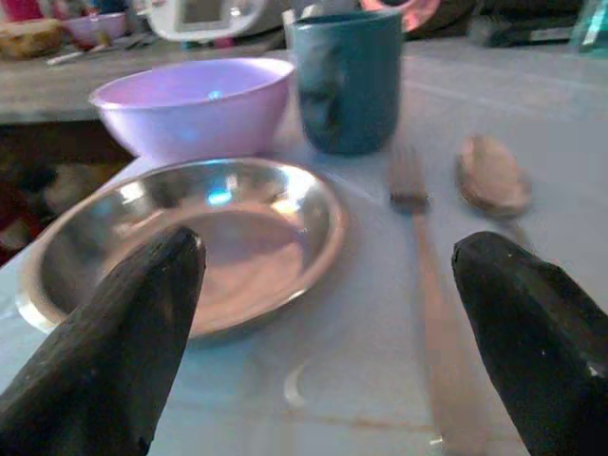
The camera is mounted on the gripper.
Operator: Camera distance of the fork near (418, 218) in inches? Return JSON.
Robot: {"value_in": 8}
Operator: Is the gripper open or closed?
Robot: Open
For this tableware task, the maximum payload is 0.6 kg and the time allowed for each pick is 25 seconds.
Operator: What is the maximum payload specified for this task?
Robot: The maximum payload is 0.6 kg.
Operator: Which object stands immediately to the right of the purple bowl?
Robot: A dark teal mug
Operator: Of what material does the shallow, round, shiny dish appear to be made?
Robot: Shiny metal
